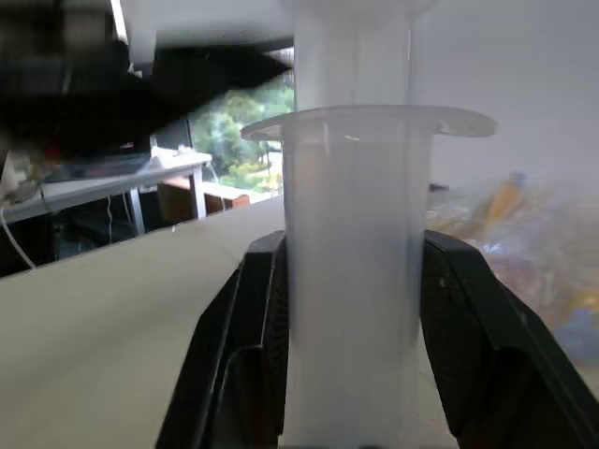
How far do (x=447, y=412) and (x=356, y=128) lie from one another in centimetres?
5.8

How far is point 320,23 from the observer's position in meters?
0.08

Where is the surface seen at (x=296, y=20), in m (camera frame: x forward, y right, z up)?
(0.080, 0.000, 0.045)

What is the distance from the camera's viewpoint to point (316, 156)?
0.259 ft

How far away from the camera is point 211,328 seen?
6.3 cm

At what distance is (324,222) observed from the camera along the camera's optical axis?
3.17 inches

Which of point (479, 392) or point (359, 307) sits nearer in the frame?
point (479, 392)

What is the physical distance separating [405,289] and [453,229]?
14.50 inches

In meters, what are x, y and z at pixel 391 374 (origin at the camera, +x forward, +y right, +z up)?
(0.087, 0.023, -0.036)

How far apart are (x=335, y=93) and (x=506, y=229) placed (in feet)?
1.24

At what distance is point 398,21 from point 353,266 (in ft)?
0.18

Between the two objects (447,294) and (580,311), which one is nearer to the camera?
(447,294)

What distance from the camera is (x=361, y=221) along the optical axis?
7.9 cm

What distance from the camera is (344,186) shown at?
7.8cm

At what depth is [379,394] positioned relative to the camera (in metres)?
0.09

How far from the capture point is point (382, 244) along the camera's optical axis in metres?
0.08

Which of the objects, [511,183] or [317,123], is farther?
[511,183]

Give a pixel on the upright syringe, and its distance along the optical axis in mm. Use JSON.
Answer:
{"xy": [351, 282], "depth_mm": 81}
